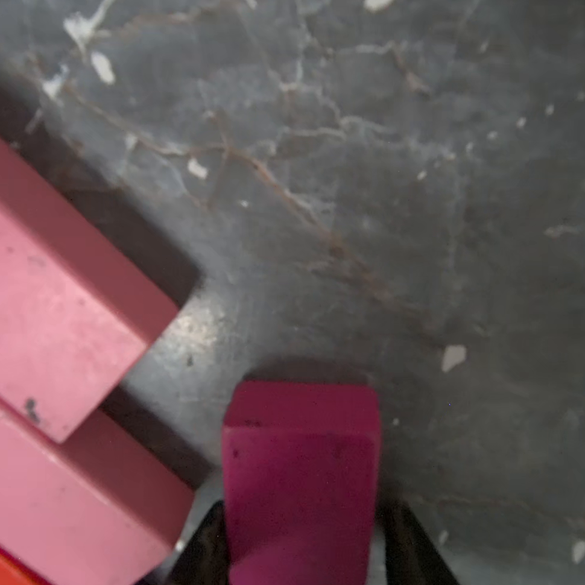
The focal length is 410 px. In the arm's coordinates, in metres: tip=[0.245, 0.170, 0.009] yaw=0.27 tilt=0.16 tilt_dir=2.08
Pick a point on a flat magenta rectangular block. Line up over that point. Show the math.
Flat magenta rectangular block: at (301, 468)
Where the gripper would land: (317, 522)
Error right in the picture ~ -0.004 m
Error up in the picture ~ 0.025 m
Picture right, in the arm's axes = (cos(yaw), sin(yaw)) = (cos(0.27), sin(0.27)) = (0.964, 0.267)
Picture up, in the arm's axes = (-sin(yaw), cos(yaw)) = (-0.267, 0.964)
Move = error right * picture right + error up * picture up = -0.004 * (0.964, 0.267) + 0.025 * (-0.267, 0.964) = (-0.011, 0.023) m
New position = tip + move = (0.245, 0.170) + (-0.011, 0.023) = (0.234, 0.193) m
Distance to move = sqrt((-0.011)**2 + 0.023**2) = 0.025 m
Lined up already (within 0.02 m)? 0.025 >= 0.02, so no
